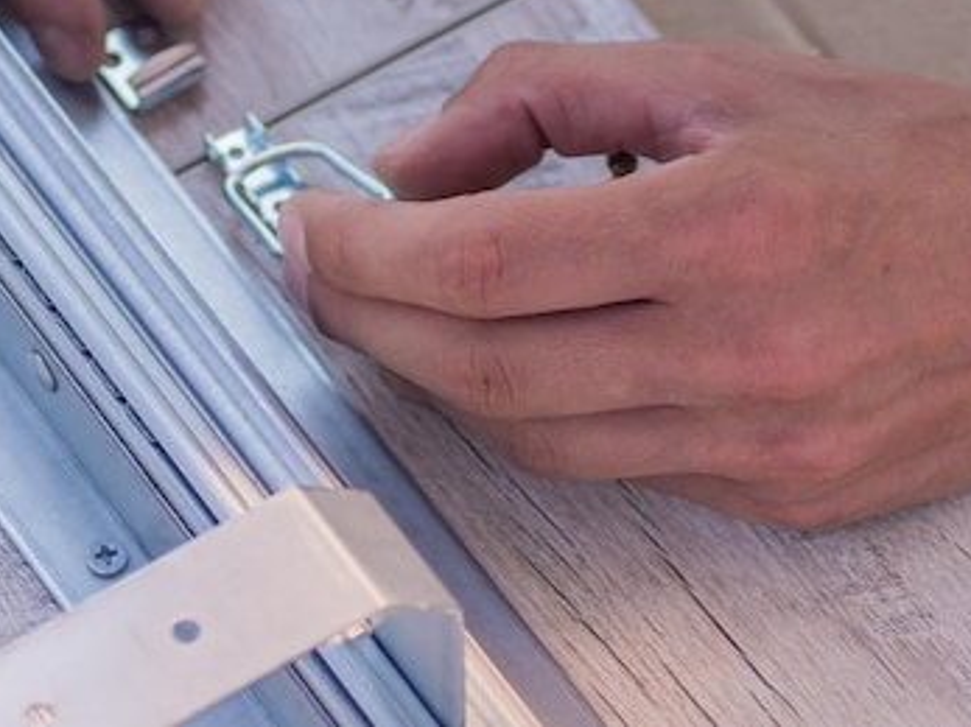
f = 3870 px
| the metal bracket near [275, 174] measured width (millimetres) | 22 |
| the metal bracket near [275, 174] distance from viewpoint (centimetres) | 68.4 |
